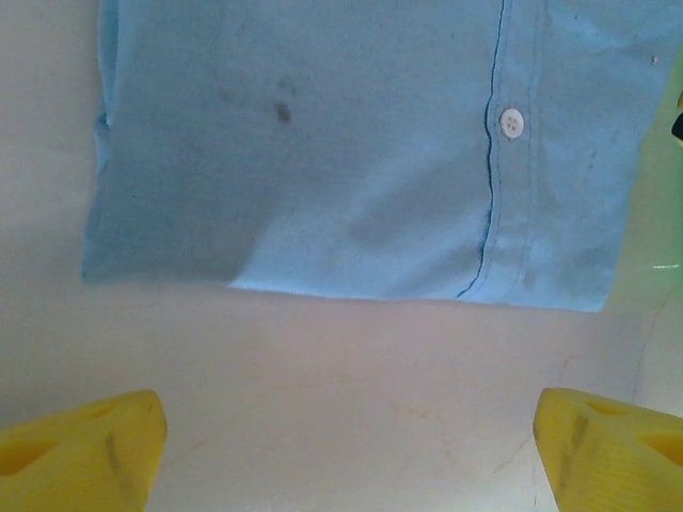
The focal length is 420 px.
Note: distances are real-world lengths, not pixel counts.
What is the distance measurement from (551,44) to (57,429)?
8.14 inches

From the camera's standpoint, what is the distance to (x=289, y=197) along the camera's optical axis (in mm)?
115

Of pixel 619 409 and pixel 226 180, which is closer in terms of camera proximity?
pixel 619 409

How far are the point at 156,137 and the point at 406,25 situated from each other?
0.09 m

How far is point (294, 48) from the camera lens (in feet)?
0.37

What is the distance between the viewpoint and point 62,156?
0.333ft

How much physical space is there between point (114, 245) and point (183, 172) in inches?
0.91

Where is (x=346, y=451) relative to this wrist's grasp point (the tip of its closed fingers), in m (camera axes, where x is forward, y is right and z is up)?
(0.055, 0.000, -0.035)

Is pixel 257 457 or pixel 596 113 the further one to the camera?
pixel 596 113

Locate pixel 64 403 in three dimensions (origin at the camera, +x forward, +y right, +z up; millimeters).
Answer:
(100, -67, -36)

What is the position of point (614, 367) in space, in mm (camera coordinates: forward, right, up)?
(280, 184, -76)

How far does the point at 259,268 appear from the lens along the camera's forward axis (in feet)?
0.37

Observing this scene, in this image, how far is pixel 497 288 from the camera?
0.546ft

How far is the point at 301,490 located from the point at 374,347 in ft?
0.18

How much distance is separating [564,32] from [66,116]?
189mm

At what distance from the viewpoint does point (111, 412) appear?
80mm

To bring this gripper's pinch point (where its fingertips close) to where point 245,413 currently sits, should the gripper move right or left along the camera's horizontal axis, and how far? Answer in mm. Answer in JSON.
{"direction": "left", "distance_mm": 31}

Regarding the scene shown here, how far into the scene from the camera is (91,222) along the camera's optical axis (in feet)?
0.30

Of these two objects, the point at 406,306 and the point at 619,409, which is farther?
the point at 406,306

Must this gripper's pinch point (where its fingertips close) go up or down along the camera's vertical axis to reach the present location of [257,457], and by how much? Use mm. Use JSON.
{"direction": "down", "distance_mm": 28}

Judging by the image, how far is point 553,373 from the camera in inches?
9.18

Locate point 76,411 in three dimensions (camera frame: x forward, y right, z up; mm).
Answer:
(81, -52, -30)

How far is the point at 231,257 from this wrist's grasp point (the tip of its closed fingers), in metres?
0.05

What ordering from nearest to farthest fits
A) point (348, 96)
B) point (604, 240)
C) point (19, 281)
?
1. point (19, 281)
2. point (348, 96)
3. point (604, 240)

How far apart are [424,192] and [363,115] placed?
3.3 cm

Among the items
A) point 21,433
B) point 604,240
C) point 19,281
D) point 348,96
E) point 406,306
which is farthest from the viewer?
point 604,240

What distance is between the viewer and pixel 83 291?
0.339 ft
